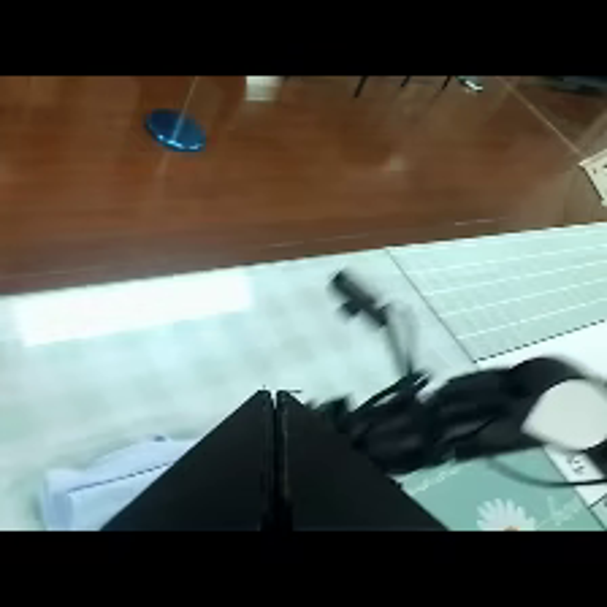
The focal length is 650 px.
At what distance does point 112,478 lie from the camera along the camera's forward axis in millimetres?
647

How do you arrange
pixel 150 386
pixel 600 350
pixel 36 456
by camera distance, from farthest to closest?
pixel 600 350, pixel 150 386, pixel 36 456

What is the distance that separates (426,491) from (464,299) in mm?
445

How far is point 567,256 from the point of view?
146.3cm

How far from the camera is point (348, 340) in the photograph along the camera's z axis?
3.092 ft

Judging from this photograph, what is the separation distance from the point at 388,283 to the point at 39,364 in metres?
0.593

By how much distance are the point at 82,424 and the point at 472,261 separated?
2.775 ft

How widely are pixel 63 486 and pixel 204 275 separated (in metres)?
0.367

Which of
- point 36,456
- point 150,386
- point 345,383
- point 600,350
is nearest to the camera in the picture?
point 36,456

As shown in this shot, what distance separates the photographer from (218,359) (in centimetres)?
80.8

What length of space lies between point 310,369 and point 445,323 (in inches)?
12.57

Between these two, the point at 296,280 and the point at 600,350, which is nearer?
the point at 296,280

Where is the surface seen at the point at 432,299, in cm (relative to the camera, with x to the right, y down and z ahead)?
(25.4, -2.5, 110.7)

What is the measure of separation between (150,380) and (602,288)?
43.57 inches

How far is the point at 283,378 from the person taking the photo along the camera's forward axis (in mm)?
837

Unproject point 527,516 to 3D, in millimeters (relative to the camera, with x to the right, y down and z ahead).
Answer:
(323, 268, 862)

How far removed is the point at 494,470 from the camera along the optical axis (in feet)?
2.930

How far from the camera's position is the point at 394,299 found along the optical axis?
1059 mm

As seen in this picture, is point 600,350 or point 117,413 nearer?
point 117,413

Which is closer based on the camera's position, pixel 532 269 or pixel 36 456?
pixel 36 456

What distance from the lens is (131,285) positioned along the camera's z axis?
824mm

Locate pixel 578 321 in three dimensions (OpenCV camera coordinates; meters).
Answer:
(0.583, 0.014, 1.284)

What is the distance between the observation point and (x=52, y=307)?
0.749 m
